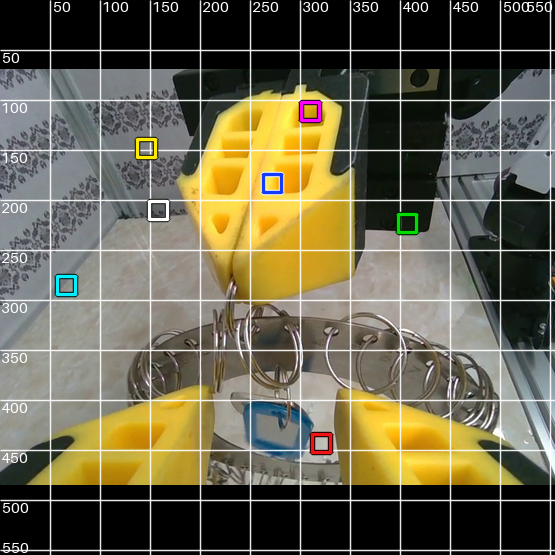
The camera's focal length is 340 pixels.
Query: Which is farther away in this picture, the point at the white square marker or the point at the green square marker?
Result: the point at the white square marker
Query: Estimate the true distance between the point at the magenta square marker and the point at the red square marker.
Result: approx. 13.2 inches
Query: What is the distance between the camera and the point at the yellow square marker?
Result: approx. 29.9 inches
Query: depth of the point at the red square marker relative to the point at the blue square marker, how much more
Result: approx. 10.3 inches
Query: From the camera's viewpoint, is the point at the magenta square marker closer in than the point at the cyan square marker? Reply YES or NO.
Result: YES
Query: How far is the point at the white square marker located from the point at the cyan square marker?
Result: approx. 12.3 inches
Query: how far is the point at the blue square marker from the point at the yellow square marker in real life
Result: approx. 30.5 inches
